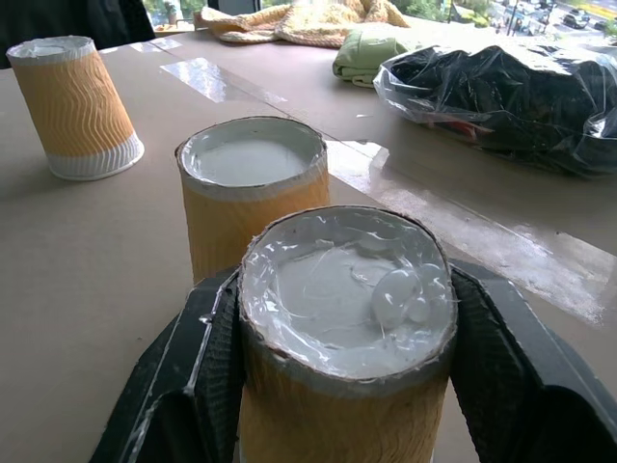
Is pixel (42, 349) further back in the scene than pixel (385, 125)? Answer: No
Quick one: depth of pixel (154, 125)? No need to be exact. Answer: It's about 351 mm away.
Let me know whether pixel (412, 141) is farther from the camera than 100 mm. Answer: Yes
